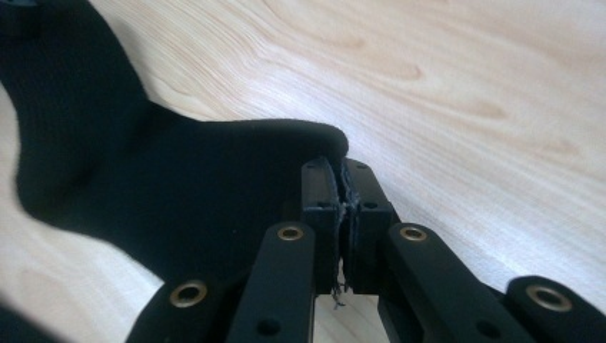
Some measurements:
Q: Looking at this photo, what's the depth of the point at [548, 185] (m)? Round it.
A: 0.15
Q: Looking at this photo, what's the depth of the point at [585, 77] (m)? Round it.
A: 0.17
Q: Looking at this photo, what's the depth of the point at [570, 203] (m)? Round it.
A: 0.15
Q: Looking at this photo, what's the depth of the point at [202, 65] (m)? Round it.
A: 0.21
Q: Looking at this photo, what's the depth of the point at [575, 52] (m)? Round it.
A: 0.18
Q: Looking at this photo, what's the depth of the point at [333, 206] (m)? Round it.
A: 0.08
